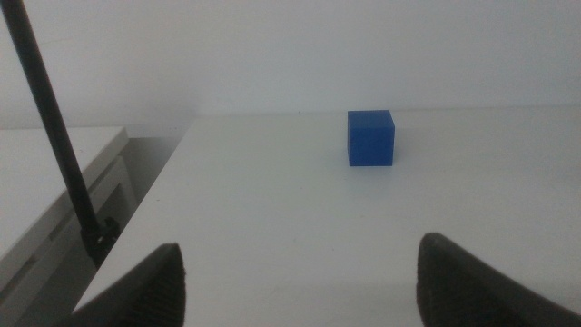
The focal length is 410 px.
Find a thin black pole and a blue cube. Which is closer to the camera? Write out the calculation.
Thin black pole: pixel (55, 127), depth ≈ 40.6 cm
Blue cube: pixel (370, 137), depth ≈ 45.5 cm
Comparison: 40.6 < 45.5
Closer: thin black pole
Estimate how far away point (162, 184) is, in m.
0.473
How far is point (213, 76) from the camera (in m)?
0.610
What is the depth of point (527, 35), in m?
0.550
